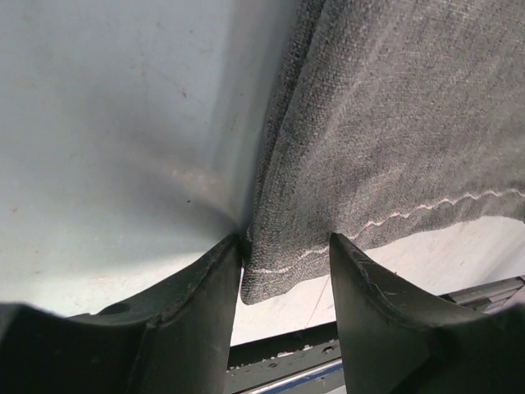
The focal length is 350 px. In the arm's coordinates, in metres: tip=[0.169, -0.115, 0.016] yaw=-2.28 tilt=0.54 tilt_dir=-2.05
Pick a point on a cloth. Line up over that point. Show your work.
Cloth: at (440, 98)
Going straight down, the gripper lands at: (280, 240)
Error right in the picture ≈ 0.087 m
Error up in the picture ≈ 0.040 m
Picture right, in the arm's axes = (cos(yaw), sin(yaw)) = (cos(-2.28), sin(-2.28)) = (-0.651, -0.759)
Picture up, in the arm's axes = (-sin(yaw), cos(yaw)) = (0.759, -0.651)
Move = error right · picture right + error up · picture up = 0.087 · (-0.651, -0.759) + 0.040 · (0.759, -0.651) = (-0.026, -0.092) m
Goal = tip + move = (0.169, -0.115) + (-0.026, -0.092) = (0.143, -0.207) m
Length of the move = √((-0.026)² + (-0.092)²) = 0.096 m
Already lined up (within 0.02 m)? 0.096 ≥ 0.02, so no
